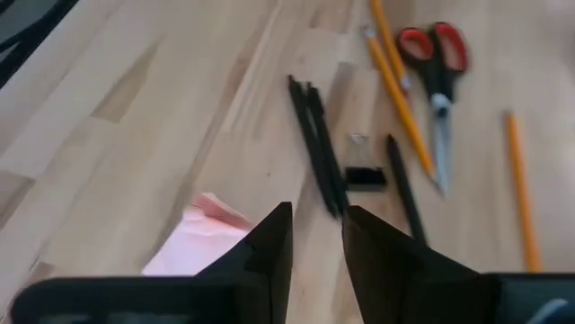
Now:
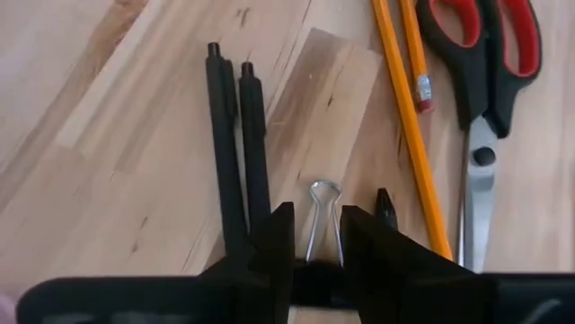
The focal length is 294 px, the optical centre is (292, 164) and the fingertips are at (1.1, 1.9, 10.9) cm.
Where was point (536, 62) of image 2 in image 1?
[467, 62]
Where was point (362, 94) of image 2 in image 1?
[371, 91]
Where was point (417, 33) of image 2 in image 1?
[397, 56]
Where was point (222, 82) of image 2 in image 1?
[298, 92]
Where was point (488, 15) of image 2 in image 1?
[435, 41]
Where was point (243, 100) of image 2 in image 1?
[310, 98]
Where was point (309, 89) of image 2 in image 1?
[343, 91]
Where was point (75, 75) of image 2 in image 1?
[224, 97]
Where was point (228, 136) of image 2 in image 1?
[305, 117]
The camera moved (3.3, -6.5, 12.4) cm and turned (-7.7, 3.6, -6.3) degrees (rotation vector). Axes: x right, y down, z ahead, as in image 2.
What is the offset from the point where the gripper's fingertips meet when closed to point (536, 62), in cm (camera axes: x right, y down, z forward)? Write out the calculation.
In image 1: (467, 62)
Lens distortion: small
Without the rotation = (467, 62) rotated by (7.7, -3.6, 6.3) degrees = (463, 40)
Shift in x = 463 - 536 = -73 px
Pixels from centre = 463 - 292 = 171 px
Depth = (focal length * move right - pixels from centre * move ahead) / shift = (294 * 3.3 - 171 * 12.4) / (-73) = (970.2 - 2120.4) / (-73) = -1150.2 / (-73) = 15.8 cm
Right of the camera: about 13.3 cm
Down from the camera: about -5.5 cm
Offset = (right, down, depth) - fingertips = (13.3, -5.5, 15.8) - (1.1, 1.9, 10.9) = (12.2, -7.4, 4.9) cm
Would the fingertips close on that exact spot? no
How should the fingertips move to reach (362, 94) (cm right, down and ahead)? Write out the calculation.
In image 1: (371, 91)
Lens distortion: small
Without the rotation = (371, 91) rotated by (7.7, -3.6, 6.3) degrees = (364, 57)
Shift in y = 57 - 94 = -37 px
Pixels from centre = 57 - 164 = -107 px
Depth = (focal length * move down - pixels from centre * move ahead) / shift = (294 * (-6.5) - (-107) * 12.4) / (-37) = (-1911 - (-1326.8)) / (-37) = -584.2 / (-37) = 15.8 cm
Right of the camera = (x - centre x) * depth / focal length = (362 - 292) * 15.8 / 294 = 3.8 cm
Down from the camera = (y - centre y) * depth / focal length = (94 - 164) * 15.8 / 294 = -3.8 cm
Offset = (right, down, depth) - fingertips = (3.8, -3.8, 15.8) - (1.1, 1.9, 10.9) = (2.7, -5.7, 4.9) cm
Would the fingertips close on that exact spot? no
